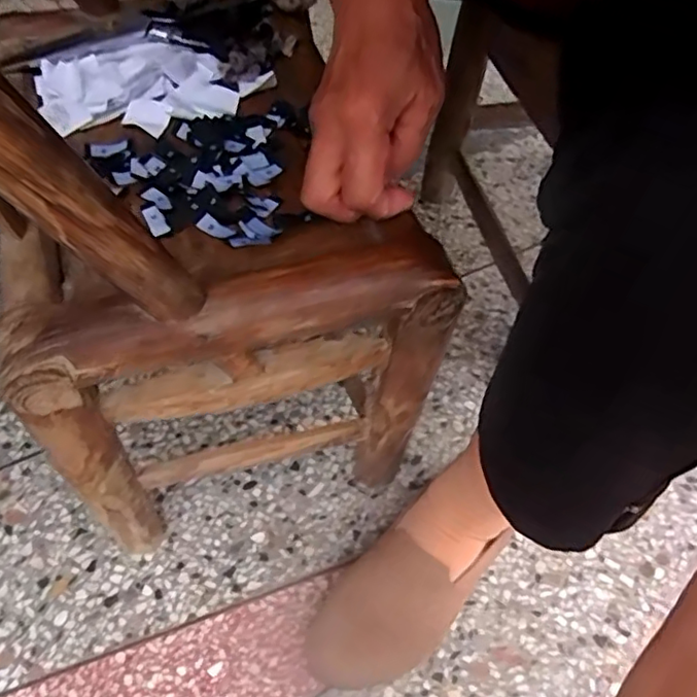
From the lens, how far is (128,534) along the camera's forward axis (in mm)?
487

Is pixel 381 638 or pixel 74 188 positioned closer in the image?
pixel 74 188

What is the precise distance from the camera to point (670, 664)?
25.7cm

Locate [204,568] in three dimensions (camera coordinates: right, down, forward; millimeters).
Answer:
(-131, 200, 536)

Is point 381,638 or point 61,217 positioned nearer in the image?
point 61,217

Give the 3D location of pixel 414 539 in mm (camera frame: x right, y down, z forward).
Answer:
(53, 158, 501)

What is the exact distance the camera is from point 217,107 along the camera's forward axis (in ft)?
1.471

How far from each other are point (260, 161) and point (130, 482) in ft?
0.821

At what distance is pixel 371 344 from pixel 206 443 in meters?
0.280

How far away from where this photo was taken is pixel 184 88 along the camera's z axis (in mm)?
454

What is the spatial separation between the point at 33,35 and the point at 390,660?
55.8 cm

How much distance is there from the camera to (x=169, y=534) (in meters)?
0.552

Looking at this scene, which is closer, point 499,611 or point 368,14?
point 368,14

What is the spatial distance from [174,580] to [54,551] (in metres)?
0.116

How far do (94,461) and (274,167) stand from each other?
230 millimetres

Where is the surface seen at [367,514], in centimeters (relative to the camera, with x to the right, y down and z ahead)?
(1.7, 16.0, 58.4)

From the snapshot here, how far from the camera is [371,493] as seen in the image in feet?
1.961

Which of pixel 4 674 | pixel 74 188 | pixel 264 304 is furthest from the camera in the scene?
pixel 4 674

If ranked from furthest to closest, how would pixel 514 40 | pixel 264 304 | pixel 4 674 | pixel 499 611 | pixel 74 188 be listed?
pixel 514 40 → pixel 499 611 → pixel 4 674 → pixel 264 304 → pixel 74 188

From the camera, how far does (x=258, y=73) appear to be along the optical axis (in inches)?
19.08

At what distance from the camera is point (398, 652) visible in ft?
1.552

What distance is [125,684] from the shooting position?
472 millimetres

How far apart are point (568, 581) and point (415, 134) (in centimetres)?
42.9
